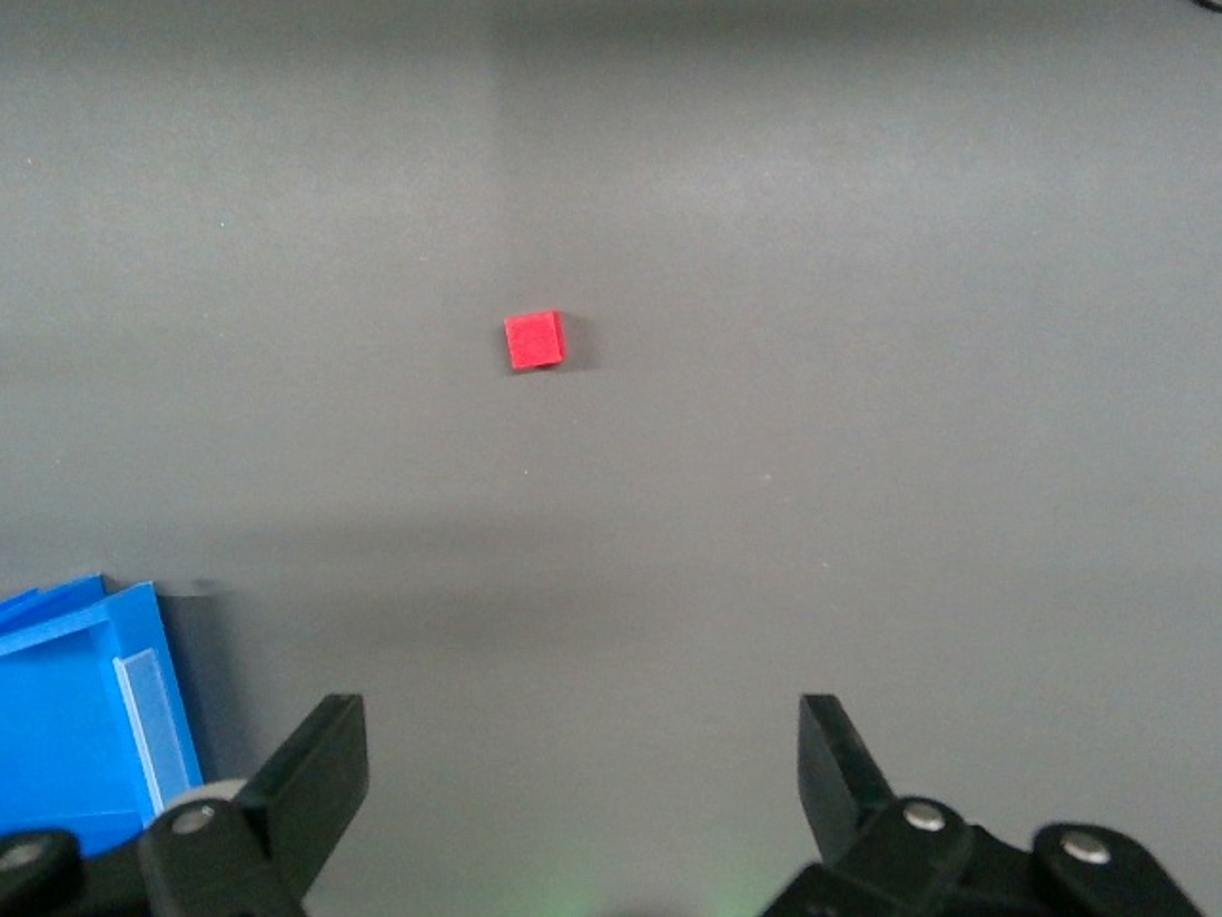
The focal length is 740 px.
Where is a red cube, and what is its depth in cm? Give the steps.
Position in the image: (537, 335)
Opposite edges: (507, 345), (562, 336)
Apparent size = √((562 − 507)² + (345 − 336)²) = 56 px
True size ≈ 4.0 cm
Distance from the camera = focal length × true size ÷ apparent size = 740 × 4.0 ÷ 56 = 52.9 cm
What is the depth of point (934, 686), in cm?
61.4
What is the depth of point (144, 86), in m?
0.53
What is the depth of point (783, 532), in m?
0.59
